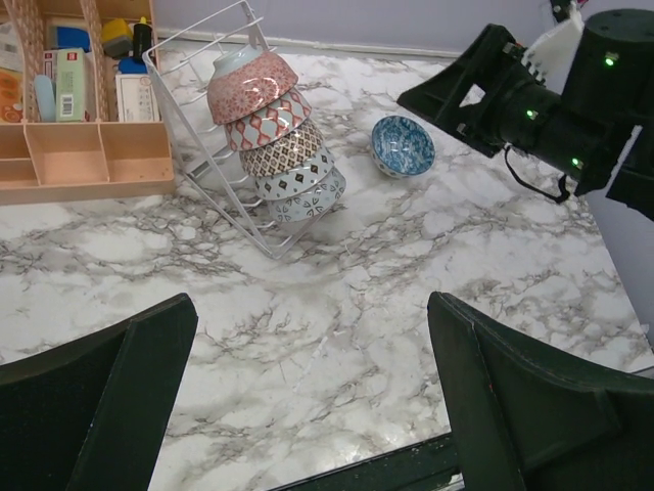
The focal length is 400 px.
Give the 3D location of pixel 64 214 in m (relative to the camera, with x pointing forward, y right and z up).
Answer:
(0.541, -0.363, 0.050)

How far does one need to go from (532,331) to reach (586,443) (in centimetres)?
72.4

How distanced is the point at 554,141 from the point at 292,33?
0.584 m

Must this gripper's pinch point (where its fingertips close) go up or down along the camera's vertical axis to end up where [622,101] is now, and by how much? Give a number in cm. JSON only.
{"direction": "up", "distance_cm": 12.7}

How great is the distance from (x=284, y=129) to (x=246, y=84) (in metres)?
0.062

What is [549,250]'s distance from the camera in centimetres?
77.4

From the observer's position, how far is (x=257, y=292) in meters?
0.582

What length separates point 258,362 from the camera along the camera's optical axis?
21.61 inches

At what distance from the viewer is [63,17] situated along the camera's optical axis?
2.017ft

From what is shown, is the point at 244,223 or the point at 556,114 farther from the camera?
the point at 244,223

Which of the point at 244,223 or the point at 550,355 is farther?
the point at 244,223

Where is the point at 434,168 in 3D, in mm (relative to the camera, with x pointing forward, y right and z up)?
(758, 197, 157)

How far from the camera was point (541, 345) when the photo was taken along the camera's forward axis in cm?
9.2

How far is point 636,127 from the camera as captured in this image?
1.011ft

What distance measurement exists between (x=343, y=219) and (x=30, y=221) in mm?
443

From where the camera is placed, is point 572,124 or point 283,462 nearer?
point 572,124

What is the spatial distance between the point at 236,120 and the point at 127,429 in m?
0.411

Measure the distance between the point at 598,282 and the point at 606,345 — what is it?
0.123 meters

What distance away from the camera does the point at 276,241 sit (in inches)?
24.26

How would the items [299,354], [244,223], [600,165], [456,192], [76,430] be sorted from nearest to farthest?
[76,430] → [600,165] → [299,354] → [244,223] → [456,192]

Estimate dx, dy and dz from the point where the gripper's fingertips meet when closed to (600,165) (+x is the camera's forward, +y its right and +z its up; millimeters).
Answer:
(178, 230, 89)

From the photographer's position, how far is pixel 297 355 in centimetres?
56.8

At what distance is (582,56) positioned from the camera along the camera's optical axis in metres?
0.288

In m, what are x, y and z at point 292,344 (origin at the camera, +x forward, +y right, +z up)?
(0.571, -0.054, -0.133)

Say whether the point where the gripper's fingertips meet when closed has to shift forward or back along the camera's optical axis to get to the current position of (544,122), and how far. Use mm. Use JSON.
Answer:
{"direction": "forward", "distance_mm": 196}

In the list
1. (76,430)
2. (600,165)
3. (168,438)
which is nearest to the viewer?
(76,430)

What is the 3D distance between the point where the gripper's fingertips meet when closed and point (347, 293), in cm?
47.6
